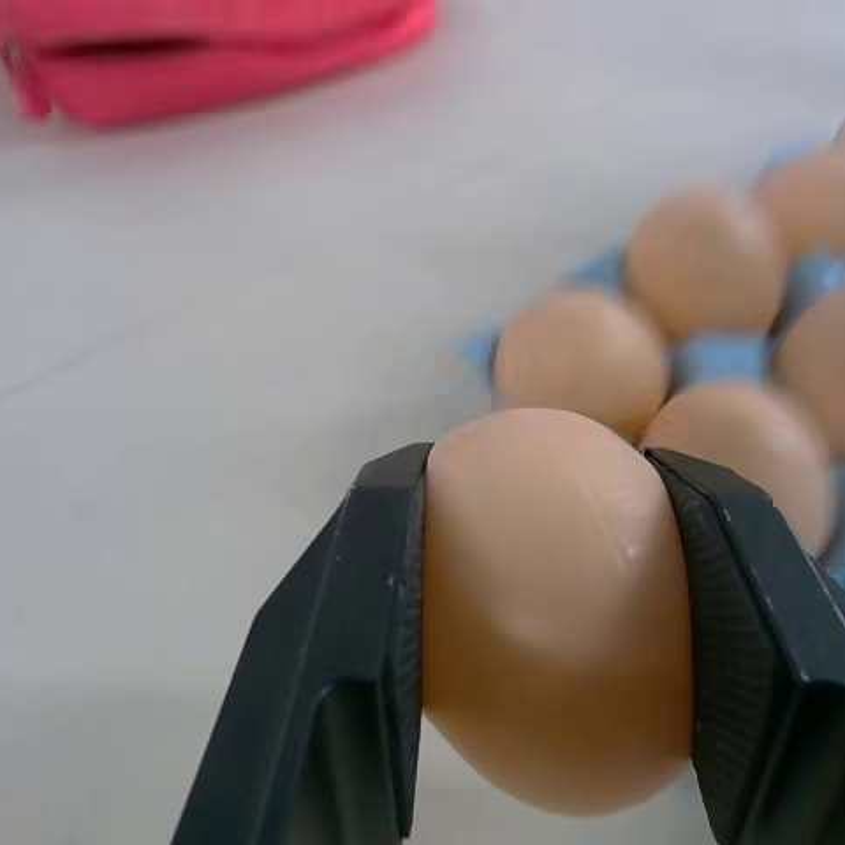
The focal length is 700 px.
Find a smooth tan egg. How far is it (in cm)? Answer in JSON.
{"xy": [557, 608], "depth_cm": 7.5}
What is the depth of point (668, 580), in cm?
7.8
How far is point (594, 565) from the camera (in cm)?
7.7
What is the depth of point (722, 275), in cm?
16.7
